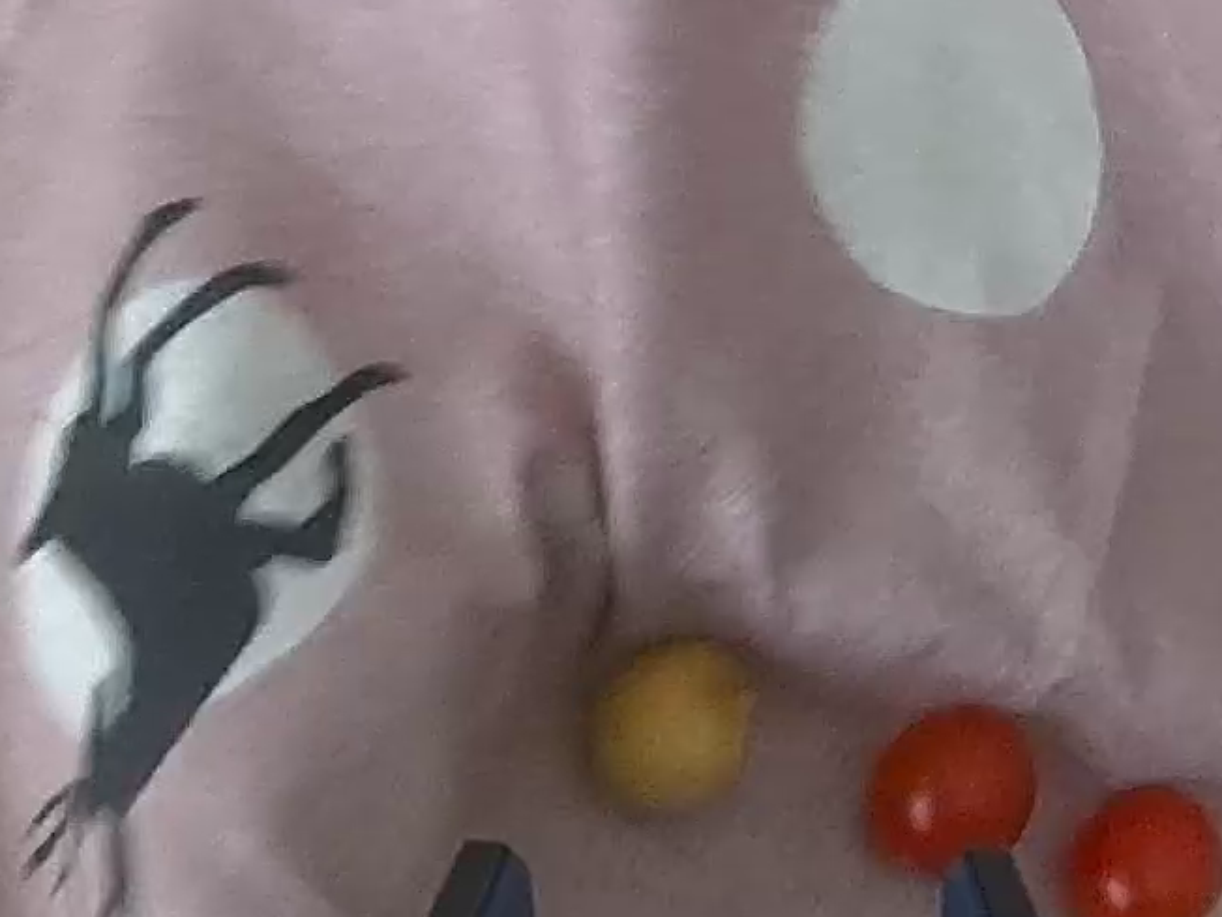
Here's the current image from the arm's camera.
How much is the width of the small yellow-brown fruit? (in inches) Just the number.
1.0
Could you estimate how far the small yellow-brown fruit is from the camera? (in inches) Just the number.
7.0
